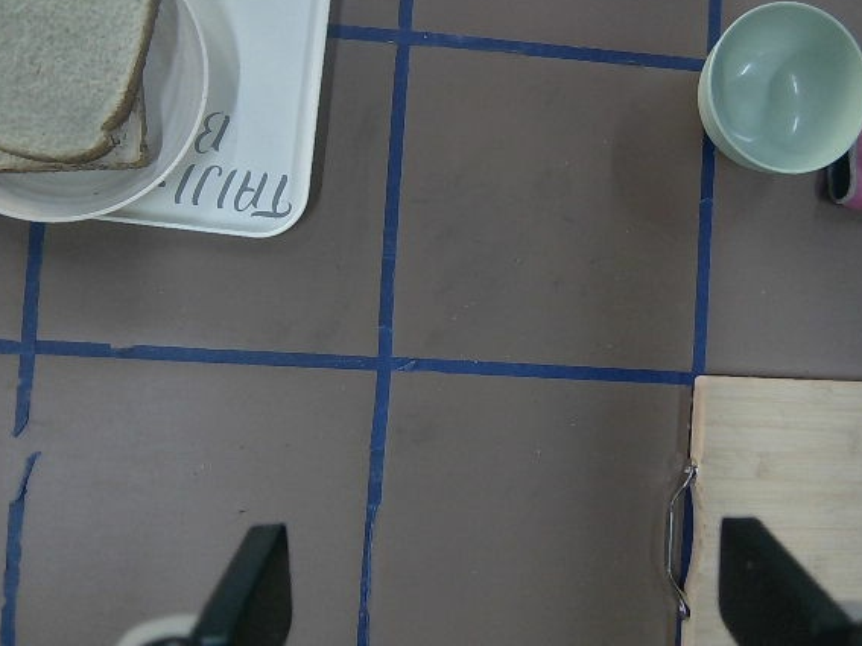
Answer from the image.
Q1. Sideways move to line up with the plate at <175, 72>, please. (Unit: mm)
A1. 204 mm to the left

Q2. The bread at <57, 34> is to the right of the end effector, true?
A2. No

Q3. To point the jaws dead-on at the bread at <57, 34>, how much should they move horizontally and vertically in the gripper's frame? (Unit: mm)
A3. 260 mm to the left / 182 mm up

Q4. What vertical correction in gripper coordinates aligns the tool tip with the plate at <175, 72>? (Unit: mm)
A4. 166 mm up

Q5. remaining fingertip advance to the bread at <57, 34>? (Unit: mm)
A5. Roughly 308 mm

